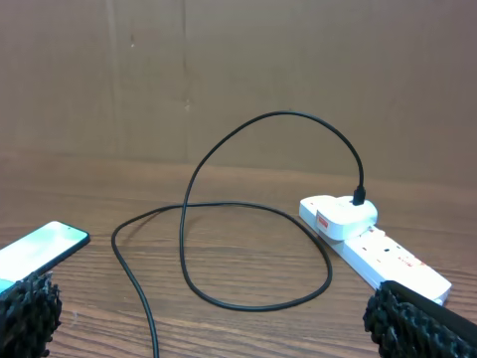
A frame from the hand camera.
In the gripper's forward direction, the gap from the tips to the white plug at (x=341, y=222) measures ten inches.
Along the gripper's pointing direction, the phone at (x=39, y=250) lies ahead of the fingertips by ten inches.
The horizontal offset in the image from the tool tip to the white plug at (x=341, y=222) is five inches to the right.
The side-to-side move that centers the gripper on the phone is nine inches to the left.
